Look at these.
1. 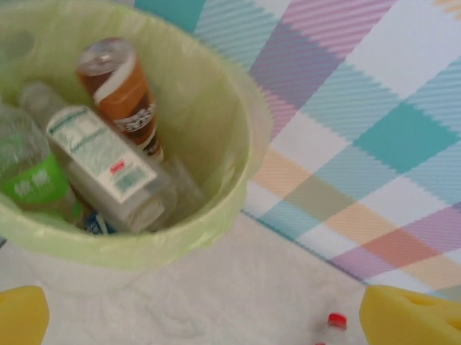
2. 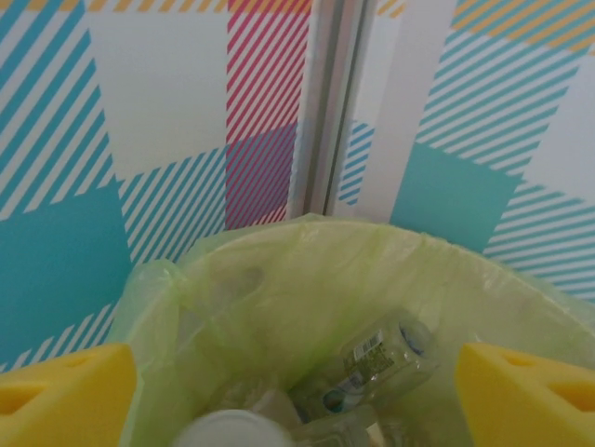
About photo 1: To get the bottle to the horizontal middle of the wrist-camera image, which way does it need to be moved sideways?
right
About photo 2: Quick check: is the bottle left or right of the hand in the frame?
right
